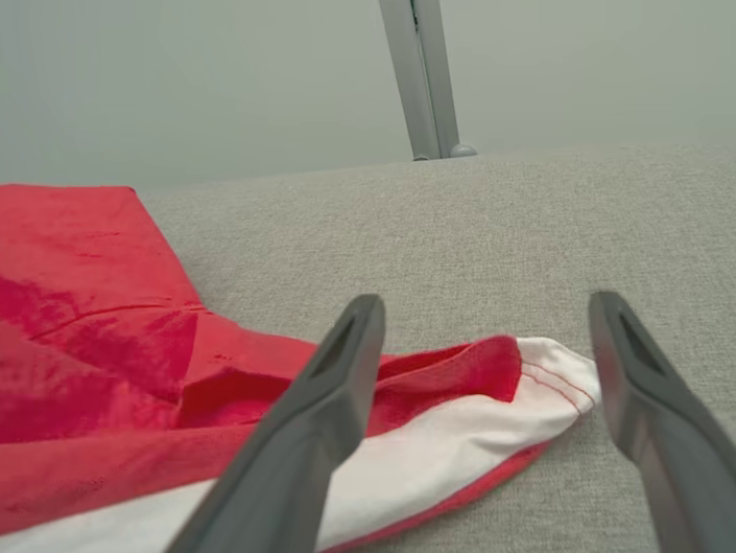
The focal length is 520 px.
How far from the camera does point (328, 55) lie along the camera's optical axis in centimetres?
68.1

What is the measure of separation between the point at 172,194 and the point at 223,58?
331 millimetres

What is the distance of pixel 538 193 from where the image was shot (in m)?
0.322

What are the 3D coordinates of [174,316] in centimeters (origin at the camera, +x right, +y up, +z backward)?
(-8.2, -1.7, -24.4)

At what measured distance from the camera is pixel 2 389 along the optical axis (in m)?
0.204

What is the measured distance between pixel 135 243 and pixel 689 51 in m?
0.635

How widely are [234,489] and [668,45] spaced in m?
0.702

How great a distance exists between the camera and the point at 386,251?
302mm

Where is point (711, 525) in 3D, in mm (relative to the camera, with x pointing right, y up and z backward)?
(41, -30, -56)

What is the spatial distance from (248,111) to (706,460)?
0.764m

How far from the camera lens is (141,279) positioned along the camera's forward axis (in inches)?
10.57

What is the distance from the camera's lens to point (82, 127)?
0.829m

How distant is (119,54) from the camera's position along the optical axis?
74.9 cm

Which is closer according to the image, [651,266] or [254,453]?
[254,453]

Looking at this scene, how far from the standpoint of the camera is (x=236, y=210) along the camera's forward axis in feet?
1.327

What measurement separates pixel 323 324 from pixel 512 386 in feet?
0.368

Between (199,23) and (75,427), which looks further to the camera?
(199,23)

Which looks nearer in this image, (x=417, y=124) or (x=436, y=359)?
(x=436, y=359)

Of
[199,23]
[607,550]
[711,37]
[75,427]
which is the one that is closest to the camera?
[607,550]

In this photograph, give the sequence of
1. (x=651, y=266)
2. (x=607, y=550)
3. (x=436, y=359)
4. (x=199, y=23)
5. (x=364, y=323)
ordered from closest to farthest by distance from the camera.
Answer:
1. (x=364, y=323)
2. (x=607, y=550)
3. (x=436, y=359)
4. (x=651, y=266)
5. (x=199, y=23)

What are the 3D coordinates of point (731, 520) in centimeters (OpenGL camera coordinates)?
(4.3, -2.9, -5.5)

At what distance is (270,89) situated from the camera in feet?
2.383

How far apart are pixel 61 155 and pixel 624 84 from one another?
2.716ft
